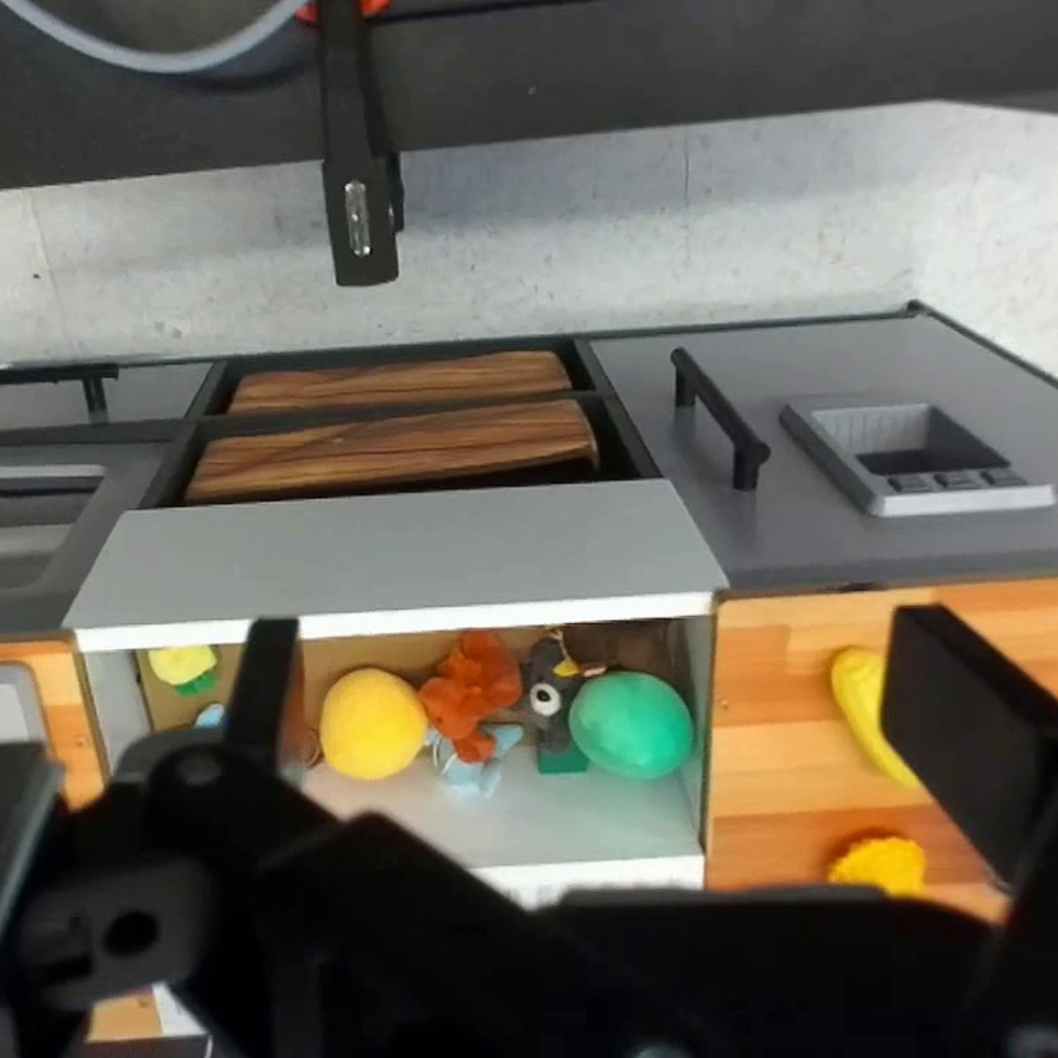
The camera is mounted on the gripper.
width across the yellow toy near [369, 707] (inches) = 2.7
